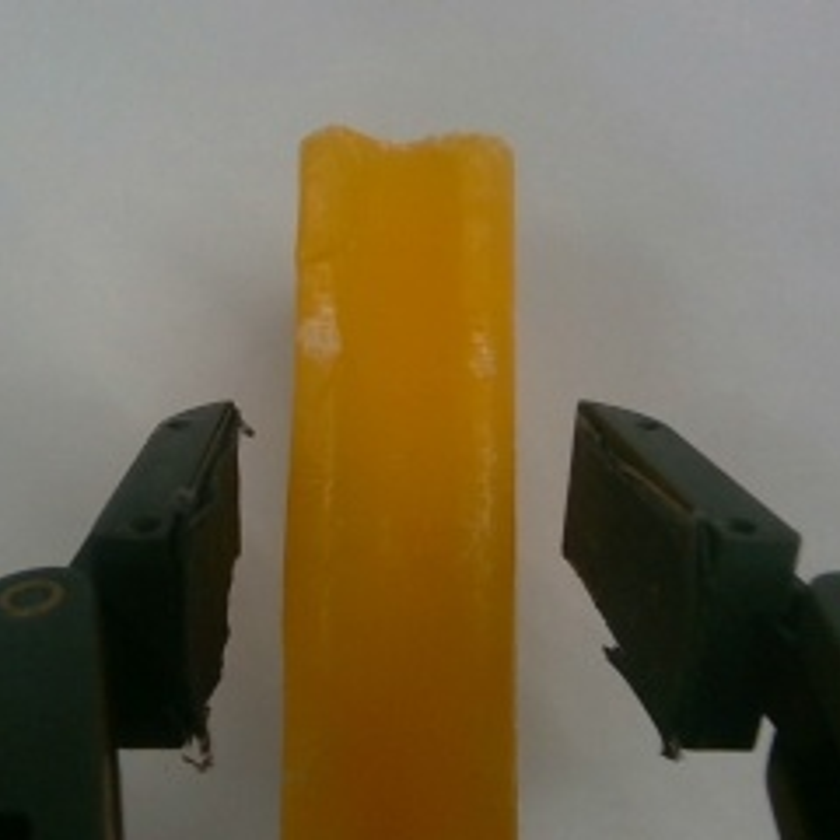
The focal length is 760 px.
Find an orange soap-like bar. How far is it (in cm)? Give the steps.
Position in the image: (400, 761)
Opposite edges: (292, 484), (512, 484)
Apparent size = 512 − 292 = 220 px
Real size ≈ 2.7 cm
Depth = focal length × real size / apparent size = 760 × 2.7 / 220 = 9.3 cm
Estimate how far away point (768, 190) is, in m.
0.161
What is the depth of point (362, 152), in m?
0.096
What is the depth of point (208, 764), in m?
0.149
